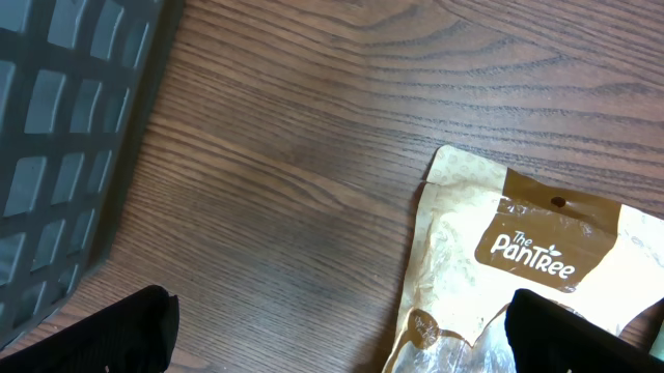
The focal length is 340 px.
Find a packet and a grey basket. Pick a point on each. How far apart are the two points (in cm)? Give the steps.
Packet: at (513, 233), depth ~ 20.5 cm
Grey basket: at (77, 48), depth ~ 14.2 cm
Offset in the image plane ~ 23.6 cm
Depth offset = 20.5 - 14.2 = 6.3 cm
Total distance = sqrt(offset in the image plane**2 + depth offset**2) = sqrt(23.6**2 + 6.3**2) = 24.4 cm
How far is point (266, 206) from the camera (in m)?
0.238
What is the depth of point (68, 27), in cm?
13.5
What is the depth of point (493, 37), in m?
0.211
